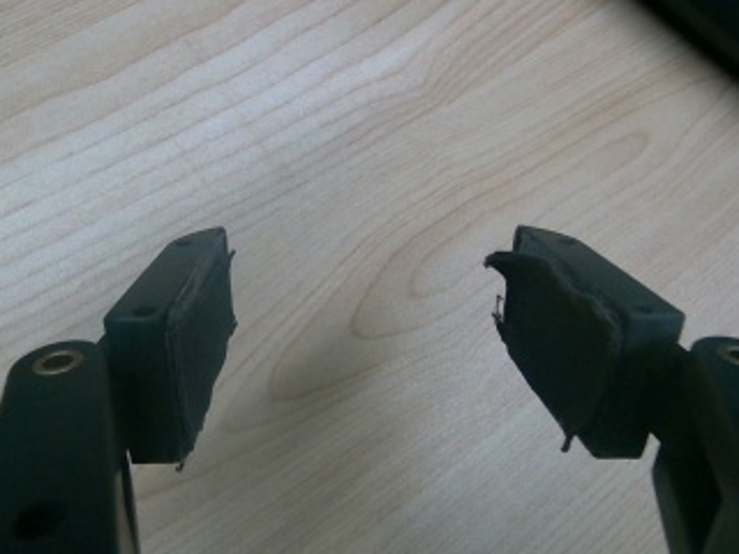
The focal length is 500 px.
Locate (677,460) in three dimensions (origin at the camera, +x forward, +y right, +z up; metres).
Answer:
(0.072, 0.043, -0.026)

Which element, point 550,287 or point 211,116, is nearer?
point 550,287

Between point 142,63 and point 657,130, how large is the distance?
17.8 centimetres

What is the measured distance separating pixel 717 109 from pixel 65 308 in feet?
0.75

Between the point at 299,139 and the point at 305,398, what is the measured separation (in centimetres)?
8.1

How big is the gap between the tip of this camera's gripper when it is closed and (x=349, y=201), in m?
0.05

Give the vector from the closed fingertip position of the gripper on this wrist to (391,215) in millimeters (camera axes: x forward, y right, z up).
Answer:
(51, 9, 15)

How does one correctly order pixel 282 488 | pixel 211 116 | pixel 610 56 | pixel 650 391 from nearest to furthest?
pixel 650 391, pixel 282 488, pixel 211 116, pixel 610 56

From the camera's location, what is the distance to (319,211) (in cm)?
15.5

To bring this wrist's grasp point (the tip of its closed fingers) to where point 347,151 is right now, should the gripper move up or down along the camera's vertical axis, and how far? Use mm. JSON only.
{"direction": "up", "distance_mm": 36}

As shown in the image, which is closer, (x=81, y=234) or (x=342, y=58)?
(x=81, y=234)

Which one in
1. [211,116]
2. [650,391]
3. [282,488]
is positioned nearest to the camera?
[650,391]

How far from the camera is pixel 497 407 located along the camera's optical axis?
0.15 metres

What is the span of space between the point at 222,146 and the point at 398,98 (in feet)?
0.20

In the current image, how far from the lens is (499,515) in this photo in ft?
0.47

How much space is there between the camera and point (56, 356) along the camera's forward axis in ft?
0.23

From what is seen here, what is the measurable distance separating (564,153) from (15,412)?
0.558 ft

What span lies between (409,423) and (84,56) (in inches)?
6.00

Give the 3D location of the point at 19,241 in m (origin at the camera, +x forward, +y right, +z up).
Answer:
(0.137, -0.101, 0.010)

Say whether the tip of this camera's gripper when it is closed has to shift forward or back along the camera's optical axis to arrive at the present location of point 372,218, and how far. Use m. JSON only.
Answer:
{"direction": "forward", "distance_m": 0.050}

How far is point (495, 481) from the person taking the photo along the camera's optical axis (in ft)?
0.48

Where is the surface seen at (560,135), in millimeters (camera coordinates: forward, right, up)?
(176, 65, 49)

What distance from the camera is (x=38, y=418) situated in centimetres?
6.0

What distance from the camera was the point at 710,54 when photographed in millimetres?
196

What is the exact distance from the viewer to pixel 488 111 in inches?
6.83

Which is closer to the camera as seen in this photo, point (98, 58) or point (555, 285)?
point (555, 285)

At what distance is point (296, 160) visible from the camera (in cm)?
15.8
